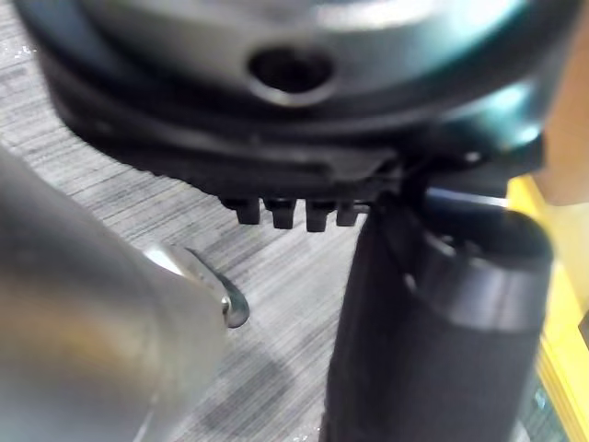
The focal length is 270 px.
- Which one is closer to the lens, point (92,261) or point (449,104), in this image?
- point (449,104)
- Distance between point (362,367) and point (449,104) please
Measure in inches.
- 2.2 in
- Is the distance from the camera to point (132,14) greater than the distance to point (328,421)? Return a boolean.
- false
- What is the distance between the camera and point (352,372)? Measure in inches.
- 2.6 in
